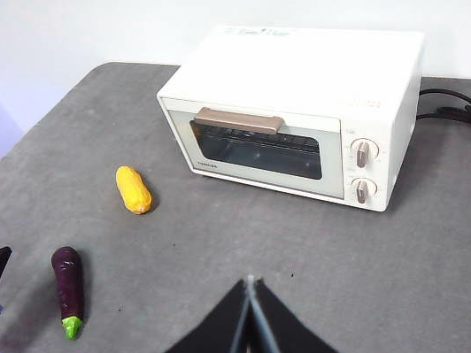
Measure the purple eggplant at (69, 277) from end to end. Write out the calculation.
True size ≈ 14.8 cm
Edges: (64, 247), (78, 332)
Size in pixels = sqrt((78 - 64)^2 + (332 - 247)^2) = 86 px
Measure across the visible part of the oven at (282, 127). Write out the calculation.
True size ≈ 26.5 cm
Edges: (270, 188), (302, 28)
Size in pixels = sqrt((302 - 270)^2 + (188 - 28)^2) = 163 px
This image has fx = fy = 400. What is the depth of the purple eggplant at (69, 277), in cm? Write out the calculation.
Distance from the camera = focal length * true size / size in pixels = 400 * 14.8 / 86 = 68.8 cm
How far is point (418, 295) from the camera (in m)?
0.55
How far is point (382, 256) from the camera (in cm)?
60.1
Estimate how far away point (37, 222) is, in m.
0.79
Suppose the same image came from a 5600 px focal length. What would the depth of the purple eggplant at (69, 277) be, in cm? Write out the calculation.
Distance from the camera = focal length * true size / size in pixels = 5600 * 14.8 / 86 = 963.7 cm
